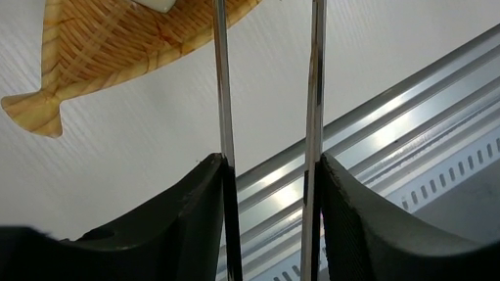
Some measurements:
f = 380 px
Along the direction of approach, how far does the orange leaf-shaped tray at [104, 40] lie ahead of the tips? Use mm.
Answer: Around 90mm to go.
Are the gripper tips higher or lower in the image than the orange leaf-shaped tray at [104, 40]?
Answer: In the image, the gripper tips appear lower than the orange leaf-shaped tray at [104, 40].
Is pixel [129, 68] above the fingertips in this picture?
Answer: Yes.
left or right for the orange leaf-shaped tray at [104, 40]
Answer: From what I can see, left.
